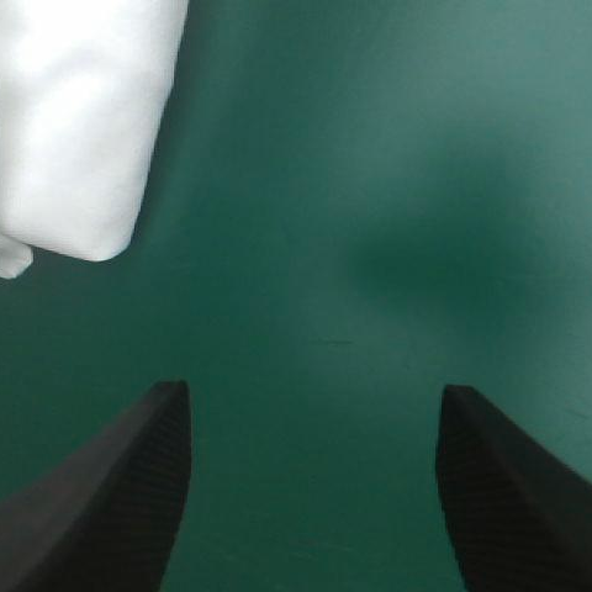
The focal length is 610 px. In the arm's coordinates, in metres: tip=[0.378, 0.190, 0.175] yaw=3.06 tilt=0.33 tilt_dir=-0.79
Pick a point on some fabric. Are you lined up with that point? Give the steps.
Fabric: at (41, 95)
Spot straight below the gripper: (377, 325)
Offset right in the picture ≈ -0.096 m
Offset up in the picture ≈ 0.071 m
Picture right, in the arm's axes = (cos(yaw), sin(yaw)) = (cos(3.06), sin(3.06)) = (-0.997, 0.082)
Picture up, in the arm's axes = (-sin(yaw), cos(yaw)) = (-0.082, -0.997)
Move = offset right × picture right + offset up × picture up = -0.096 × (-0.997, 0.082) + 0.071 × (-0.082, -0.997) = (0.090, -0.079) m
Target = tip + move = (0.378, 0.190) + (0.090, -0.079) = (0.468, 0.111) m
Length of the move = √(0.090² + (-0.079)²) = 0.120 m
Lined up (within 0.02 m)? 0.120 ≥ 0.02, so no
